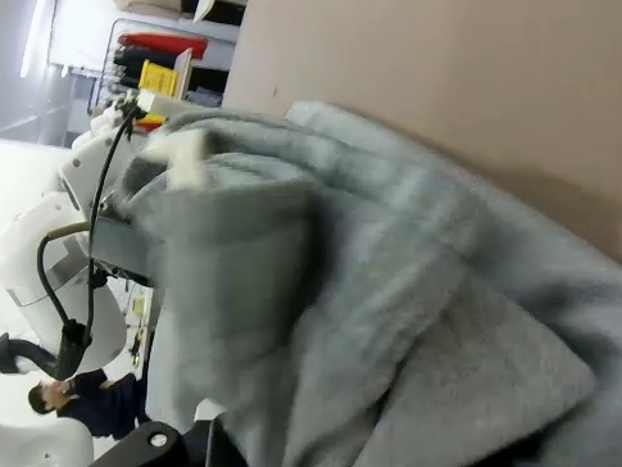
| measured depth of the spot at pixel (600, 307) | 9.0cm |
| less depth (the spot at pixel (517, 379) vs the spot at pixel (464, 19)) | The spot at pixel (517, 379) |
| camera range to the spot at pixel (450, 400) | 7.8cm |
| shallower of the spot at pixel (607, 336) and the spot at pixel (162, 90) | The spot at pixel (607, 336) |
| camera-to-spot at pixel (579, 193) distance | 11.8cm |
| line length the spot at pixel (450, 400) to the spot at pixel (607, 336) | 4.0cm |
